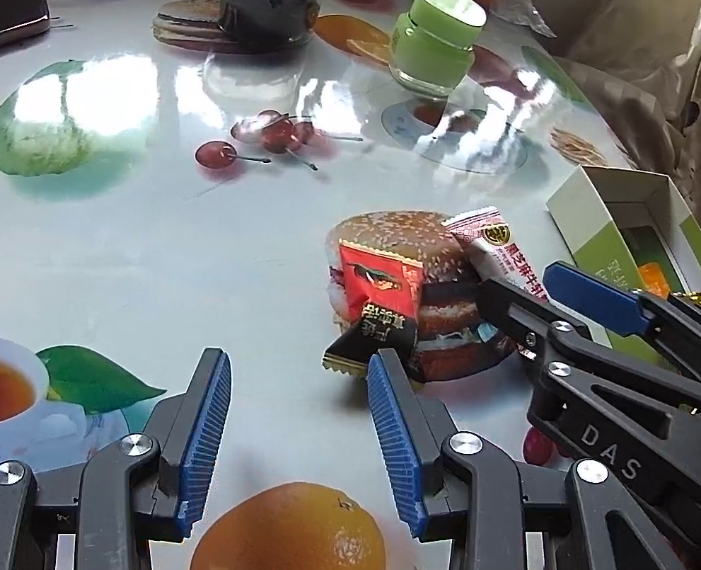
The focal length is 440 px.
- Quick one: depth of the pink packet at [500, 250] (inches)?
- The depth is 7.4 in.
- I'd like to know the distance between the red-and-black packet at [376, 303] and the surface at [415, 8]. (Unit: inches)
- About 7.6 in.
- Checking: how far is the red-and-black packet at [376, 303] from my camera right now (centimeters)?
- Maybe 15.3 cm.
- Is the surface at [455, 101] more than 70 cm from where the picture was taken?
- nope
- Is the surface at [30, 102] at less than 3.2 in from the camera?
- nope
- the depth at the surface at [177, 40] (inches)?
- 8.6 in or so.
